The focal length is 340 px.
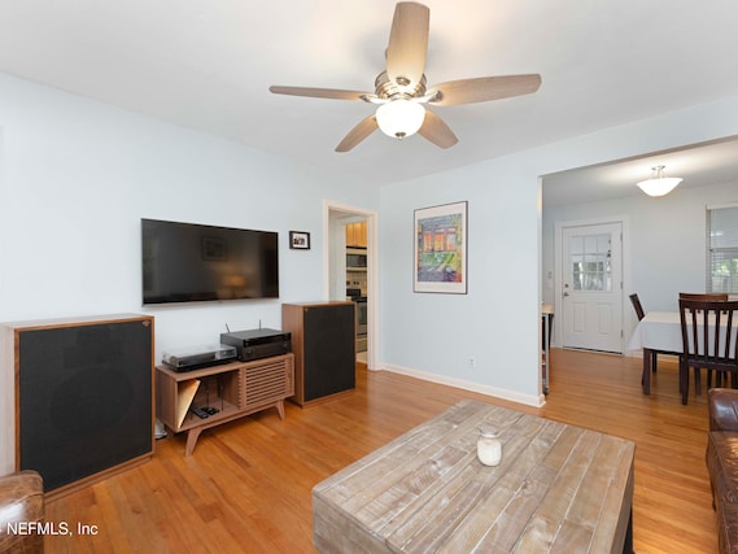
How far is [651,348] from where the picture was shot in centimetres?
332

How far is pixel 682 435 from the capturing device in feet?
8.16

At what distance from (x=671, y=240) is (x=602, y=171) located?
6.45 feet

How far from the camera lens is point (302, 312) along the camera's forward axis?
305cm

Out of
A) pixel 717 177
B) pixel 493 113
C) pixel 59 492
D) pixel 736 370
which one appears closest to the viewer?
pixel 59 492

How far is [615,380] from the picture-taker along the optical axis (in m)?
3.81

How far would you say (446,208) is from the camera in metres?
3.79

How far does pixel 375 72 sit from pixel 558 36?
924 mm

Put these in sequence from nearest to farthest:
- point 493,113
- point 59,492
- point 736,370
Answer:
point 59,492 → point 493,113 → point 736,370

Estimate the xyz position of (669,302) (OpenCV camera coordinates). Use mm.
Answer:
(4152, 359, 4645)

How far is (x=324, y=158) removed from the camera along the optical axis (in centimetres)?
338

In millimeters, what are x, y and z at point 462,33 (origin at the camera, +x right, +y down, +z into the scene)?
(444, -1160, 1604)

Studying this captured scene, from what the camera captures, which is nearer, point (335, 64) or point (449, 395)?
point (335, 64)

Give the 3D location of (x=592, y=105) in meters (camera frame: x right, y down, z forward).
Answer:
(1.52, -1.17, 2.29)

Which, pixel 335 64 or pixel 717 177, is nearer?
pixel 335 64

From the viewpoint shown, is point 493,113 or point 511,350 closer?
point 493,113

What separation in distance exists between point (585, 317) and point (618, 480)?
191 inches

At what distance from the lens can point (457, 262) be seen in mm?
3709

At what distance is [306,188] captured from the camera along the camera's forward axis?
355cm

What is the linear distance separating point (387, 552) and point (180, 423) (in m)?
1.89

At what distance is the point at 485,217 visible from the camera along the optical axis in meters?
3.50

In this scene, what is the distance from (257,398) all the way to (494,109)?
279 cm

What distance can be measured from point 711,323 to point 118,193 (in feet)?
16.8
